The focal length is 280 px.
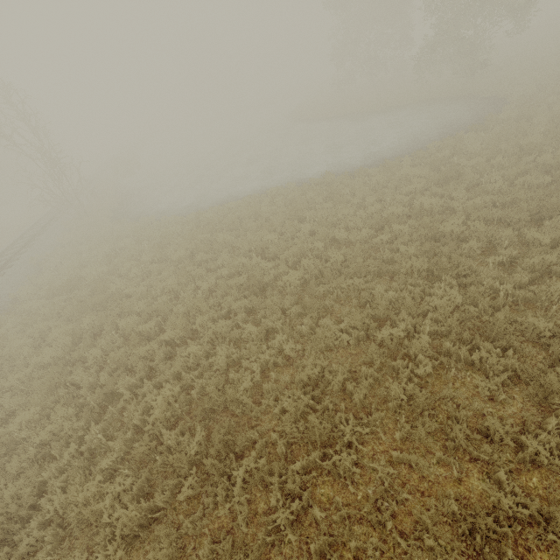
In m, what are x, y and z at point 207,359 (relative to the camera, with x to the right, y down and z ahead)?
(-1.86, 2.04, 7.21)

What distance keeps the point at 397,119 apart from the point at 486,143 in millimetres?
10616

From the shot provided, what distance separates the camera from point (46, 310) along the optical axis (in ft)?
35.1

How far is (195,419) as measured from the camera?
5988mm

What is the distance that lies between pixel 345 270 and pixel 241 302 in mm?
3122

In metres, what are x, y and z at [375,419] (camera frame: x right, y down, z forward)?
(1.63, 2.37, 4.76)

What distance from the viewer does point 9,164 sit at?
34500 millimetres

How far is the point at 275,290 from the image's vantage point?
28.6ft

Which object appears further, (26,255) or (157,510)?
(26,255)

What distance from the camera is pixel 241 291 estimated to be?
8.61m

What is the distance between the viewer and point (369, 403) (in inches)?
207

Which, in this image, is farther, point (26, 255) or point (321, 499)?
point (26, 255)

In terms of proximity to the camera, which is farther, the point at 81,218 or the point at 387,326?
the point at 81,218

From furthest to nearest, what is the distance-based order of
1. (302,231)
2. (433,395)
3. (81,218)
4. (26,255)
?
(81,218)
(26,255)
(302,231)
(433,395)

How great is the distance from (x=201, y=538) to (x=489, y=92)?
27.4 meters

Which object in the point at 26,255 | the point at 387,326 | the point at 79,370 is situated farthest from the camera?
the point at 26,255

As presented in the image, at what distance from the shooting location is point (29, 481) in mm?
5555

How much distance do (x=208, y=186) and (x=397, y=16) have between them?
27897mm

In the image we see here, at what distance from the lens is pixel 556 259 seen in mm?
5988
